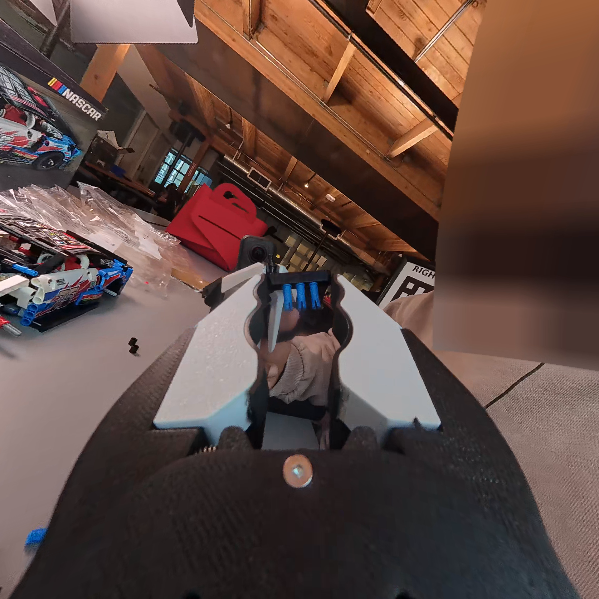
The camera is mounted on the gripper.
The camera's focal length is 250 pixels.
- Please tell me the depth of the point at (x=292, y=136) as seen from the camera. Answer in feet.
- ~12.5 feet
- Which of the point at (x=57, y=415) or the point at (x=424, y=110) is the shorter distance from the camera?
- the point at (x=57, y=415)
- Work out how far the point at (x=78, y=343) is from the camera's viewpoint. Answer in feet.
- ~0.8 feet
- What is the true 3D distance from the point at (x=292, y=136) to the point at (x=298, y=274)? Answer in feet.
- ~14.5 feet
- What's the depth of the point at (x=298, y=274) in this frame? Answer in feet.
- ~0.5 feet
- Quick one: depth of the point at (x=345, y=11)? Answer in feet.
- ~7.1 feet
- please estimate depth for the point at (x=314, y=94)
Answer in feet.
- ~11.5 feet
